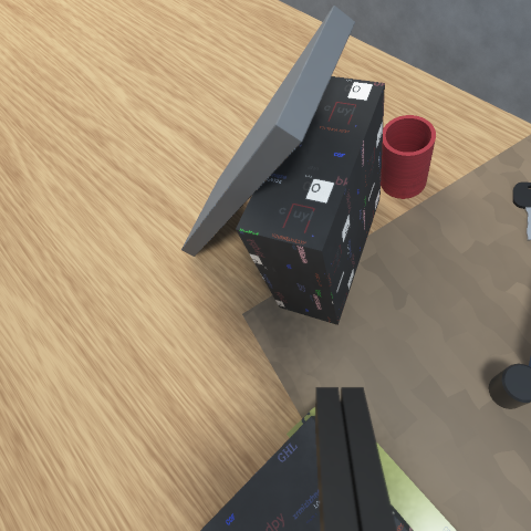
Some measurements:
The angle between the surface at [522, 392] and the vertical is 90 deg.
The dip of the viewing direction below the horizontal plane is 61 deg.
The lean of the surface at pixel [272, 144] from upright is 0 deg.
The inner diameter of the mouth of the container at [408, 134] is 0.037 m.
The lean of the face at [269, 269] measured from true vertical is 0 deg.
